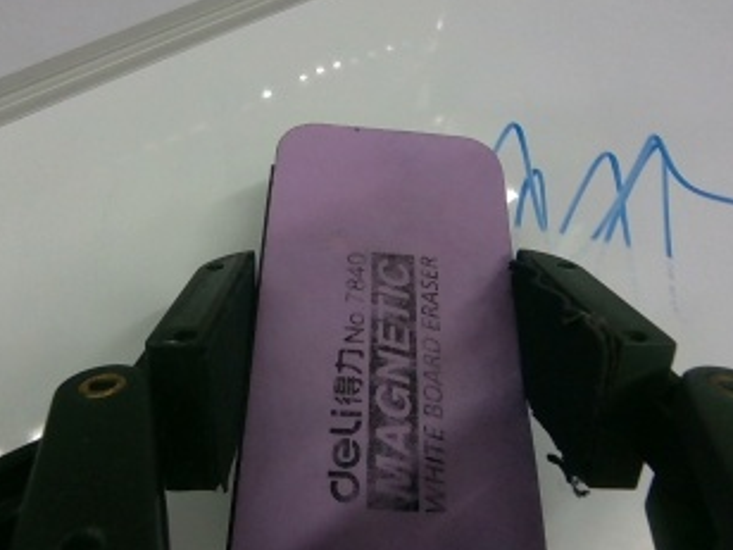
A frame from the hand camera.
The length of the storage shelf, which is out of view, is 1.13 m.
Please tell me the depth of the eraser at (386, 346) as seen from the camera. Answer: 8.4 cm
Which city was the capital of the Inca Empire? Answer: The capital of the Inca Empire was Cusco.
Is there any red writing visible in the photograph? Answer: No, there is not.
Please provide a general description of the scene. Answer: Two dark gripper fingers hold a purple, labelled object in front of a glossy white surface. Blue scribbled lines appear on the surface to the right, and a grey edge strip crosses the upper left corner. Small bright reflections are visible near the top.
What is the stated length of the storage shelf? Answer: 1.13 m
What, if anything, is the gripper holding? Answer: The gripper is holding a purple magnetic whiteboard eraser.
Need the camera-distance difference: point (165, 191) minus point (546, 496). Answer: 2.6 cm
How far is it from the eraser at (386, 346) over to point (577, 217)? Answer: 8.4 cm
What's the range from the camera to point (293, 10)? Answer: 17.0 cm
